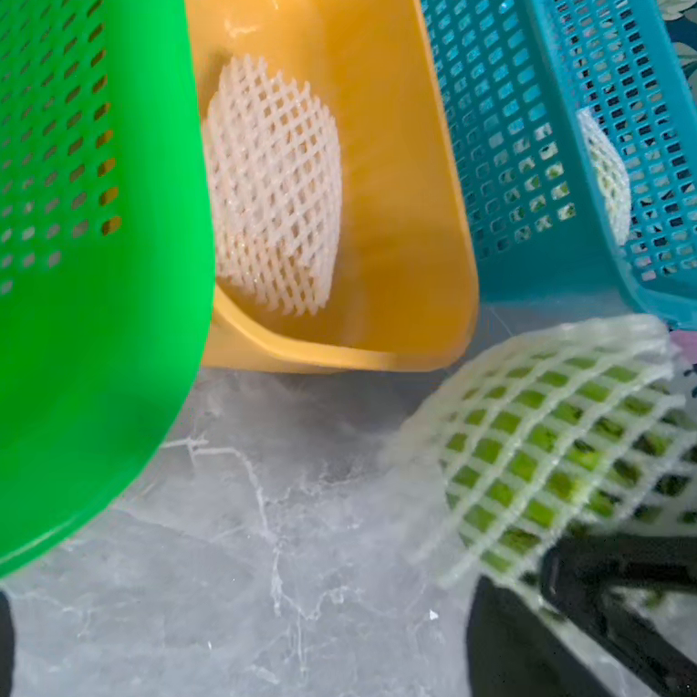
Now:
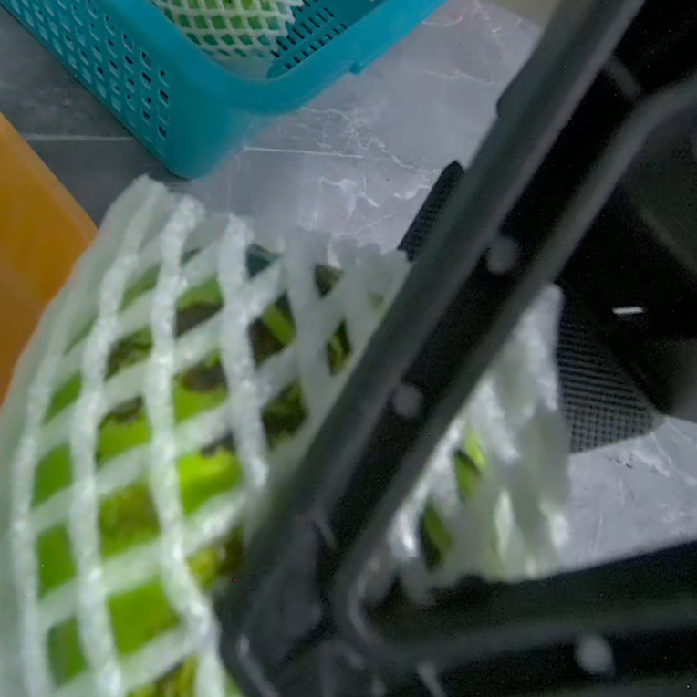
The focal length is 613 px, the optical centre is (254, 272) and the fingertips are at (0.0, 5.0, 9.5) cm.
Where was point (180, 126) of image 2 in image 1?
[524, 253]
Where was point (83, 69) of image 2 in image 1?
[460, 161]
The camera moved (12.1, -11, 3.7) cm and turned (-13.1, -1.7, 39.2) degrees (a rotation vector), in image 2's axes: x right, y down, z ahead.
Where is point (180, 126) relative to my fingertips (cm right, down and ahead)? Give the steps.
Match in image 1: (524, 253)
Lens distortion: small
Without the rotation = (524, 253) rotated by (13.1, 1.7, -39.2) degrees = (436, -71)
Shift in x = 436 - 180 = 256 px
Pixels from centre = 436 - 254 = 182 px
Depth = (focal length * move right - pixels from centre * move ahead) / shift = (613 * 12.1 - 182 * 3.7) / 256 = (7417.3 - 673.4) / 256 = 6743.9 / 256 = 26.3 cm
Right of the camera: about -3.2 cm
Down from the camera: about -5.9 cm
From the fingertips = (right, down, depth) - fingertips = (-3.2, -5.9, 26.3) - (0.0, 5.0, 9.5) = (-3.2, -10.9, 16.8) cm
If I closed now, would that point be between the fingertips? no
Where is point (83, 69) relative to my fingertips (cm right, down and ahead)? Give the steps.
Match in image 1: (460, 161)
Lens distortion: small
Without the rotation = (460, 161) rotated by (13.1, 1.7, -39.2) degrees = (321, -111)
Shift in x = 321 - 83 = 238 px
Pixels from centre = 321 - 254 = 67 px
Depth = (focal length * move right - pixels from centre * move ahead) / shift = (613 * 12.1 - 67 * 3.7) / 238 = (7417.3 - 247.9) / 238 = 7169.4 / 238 = 30.1 cm
Right of the camera: about -8.4 cm
Down from the camera: about -9.3 cm
From the fingertips = (right, down, depth) - fingertips = (-8.4, -9.3, 30.1) - (0.0, 5.0, 9.5) = (-8.4, -14.3, 20.6) cm
If I closed now, would that point be between the fingertips? no
